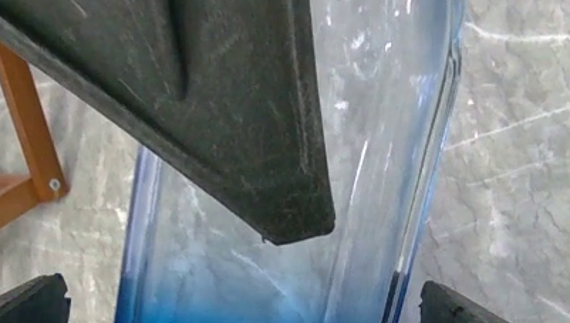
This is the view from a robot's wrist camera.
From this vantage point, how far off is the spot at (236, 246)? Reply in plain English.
Roughly 12.3 cm.

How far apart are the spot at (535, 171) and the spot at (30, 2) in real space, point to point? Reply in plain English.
23.9 cm

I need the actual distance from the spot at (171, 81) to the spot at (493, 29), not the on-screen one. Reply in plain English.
25.5 cm

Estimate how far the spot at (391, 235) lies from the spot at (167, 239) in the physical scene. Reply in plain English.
I get 4.6 cm.

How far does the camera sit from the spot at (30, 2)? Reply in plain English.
It's about 10.0 cm away.

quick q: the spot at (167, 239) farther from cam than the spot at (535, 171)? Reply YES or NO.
NO

